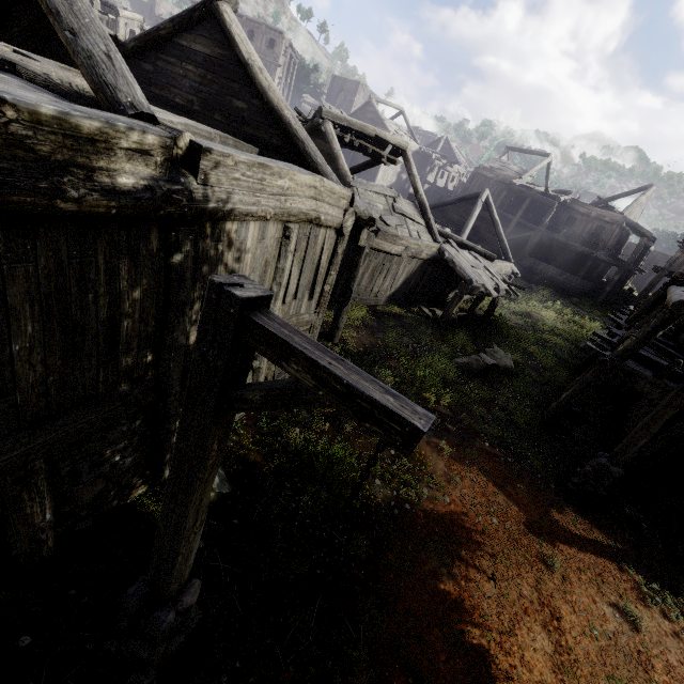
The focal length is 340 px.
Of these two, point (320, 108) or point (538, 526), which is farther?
point (320, 108)

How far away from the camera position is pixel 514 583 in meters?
6.54

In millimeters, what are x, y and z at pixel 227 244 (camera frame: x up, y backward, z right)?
(1373, -4801, -1613)

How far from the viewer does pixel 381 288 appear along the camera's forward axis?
15250mm

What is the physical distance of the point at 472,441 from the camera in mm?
9766

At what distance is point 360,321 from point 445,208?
16.7 metres

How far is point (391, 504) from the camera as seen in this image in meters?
7.02

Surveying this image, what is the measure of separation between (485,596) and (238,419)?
5.78 meters

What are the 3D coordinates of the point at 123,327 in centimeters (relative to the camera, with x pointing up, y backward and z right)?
(16, -386, -246)

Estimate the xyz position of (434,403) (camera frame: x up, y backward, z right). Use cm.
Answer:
(-192, -1071, 290)

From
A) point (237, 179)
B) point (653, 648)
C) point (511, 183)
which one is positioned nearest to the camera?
point (237, 179)

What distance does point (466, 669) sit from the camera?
16.6 ft

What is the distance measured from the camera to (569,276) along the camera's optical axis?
28188 mm

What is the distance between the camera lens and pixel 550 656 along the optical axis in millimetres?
5633

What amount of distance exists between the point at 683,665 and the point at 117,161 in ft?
38.1

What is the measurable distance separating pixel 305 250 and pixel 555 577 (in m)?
8.33

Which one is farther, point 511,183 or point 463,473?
point 511,183

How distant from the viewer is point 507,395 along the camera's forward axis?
12625 millimetres

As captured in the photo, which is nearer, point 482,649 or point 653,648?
point 482,649

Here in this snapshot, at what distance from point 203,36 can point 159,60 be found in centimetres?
141

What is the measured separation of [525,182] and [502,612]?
34.7 m

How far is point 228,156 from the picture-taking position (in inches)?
162

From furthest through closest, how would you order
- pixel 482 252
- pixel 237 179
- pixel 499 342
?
1. pixel 482 252
2. pixel 499 342
3. pixel 237 179
